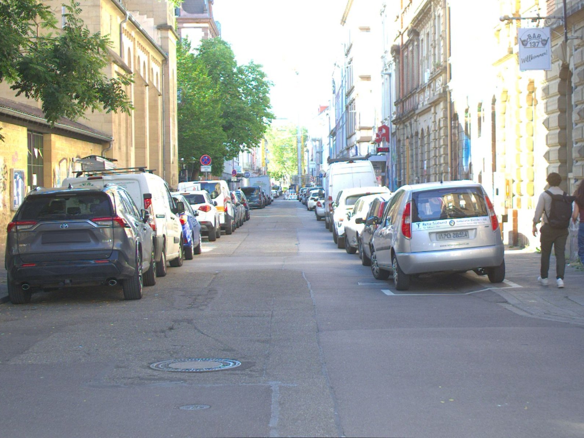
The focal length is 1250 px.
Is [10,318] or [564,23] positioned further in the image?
[564,23]

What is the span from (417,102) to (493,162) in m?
21.4

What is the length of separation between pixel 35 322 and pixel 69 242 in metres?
2.27

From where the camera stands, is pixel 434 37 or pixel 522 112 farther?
pixel 434 37

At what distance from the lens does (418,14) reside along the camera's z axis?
184 feet

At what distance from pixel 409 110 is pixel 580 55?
119 ft

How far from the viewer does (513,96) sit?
31.2 metres

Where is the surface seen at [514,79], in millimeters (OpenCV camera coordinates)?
(5421, -3367, 30425)

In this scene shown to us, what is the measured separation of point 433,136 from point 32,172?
2288 cm

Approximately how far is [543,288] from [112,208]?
20.5ft

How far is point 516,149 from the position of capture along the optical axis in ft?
103

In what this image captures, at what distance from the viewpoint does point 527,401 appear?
885 cm

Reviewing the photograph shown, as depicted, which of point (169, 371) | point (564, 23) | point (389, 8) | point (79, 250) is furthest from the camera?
point (389, 8)

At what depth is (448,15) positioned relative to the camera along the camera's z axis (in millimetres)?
44190

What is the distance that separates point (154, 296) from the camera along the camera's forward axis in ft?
59.9

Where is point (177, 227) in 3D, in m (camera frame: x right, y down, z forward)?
(-2.13, 0.15, 23.29)

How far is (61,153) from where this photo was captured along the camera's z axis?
3669 centimetres

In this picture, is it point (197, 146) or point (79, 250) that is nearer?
point (79, 250)

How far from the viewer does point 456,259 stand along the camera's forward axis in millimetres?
18588

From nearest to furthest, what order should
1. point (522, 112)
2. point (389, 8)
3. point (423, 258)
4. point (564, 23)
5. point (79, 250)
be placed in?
point (79, 250) < point (423, 258) < point (564, 23) < point (522, 112) < point (389, 8)

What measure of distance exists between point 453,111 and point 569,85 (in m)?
16.9

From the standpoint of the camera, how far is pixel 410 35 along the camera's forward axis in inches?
2312

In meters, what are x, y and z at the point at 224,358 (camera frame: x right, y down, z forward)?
(-0.62, 1.26, 11.36)
